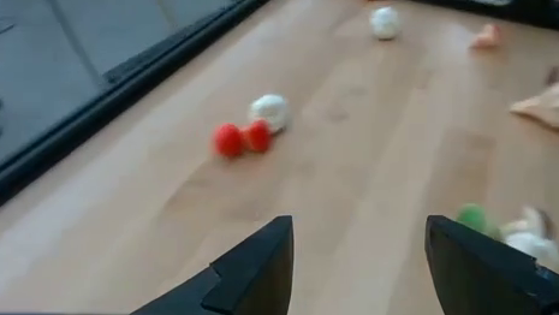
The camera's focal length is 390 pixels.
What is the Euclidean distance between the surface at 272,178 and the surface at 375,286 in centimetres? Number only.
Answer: 12.7
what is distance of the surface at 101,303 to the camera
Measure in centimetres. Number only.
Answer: 26.3
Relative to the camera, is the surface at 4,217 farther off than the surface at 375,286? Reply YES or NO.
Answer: YES
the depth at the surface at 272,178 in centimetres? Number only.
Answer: 33.6
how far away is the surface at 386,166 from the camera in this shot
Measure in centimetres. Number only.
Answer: 34.0
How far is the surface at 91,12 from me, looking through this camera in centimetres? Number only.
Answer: 278.9
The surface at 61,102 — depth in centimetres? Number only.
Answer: 203.2
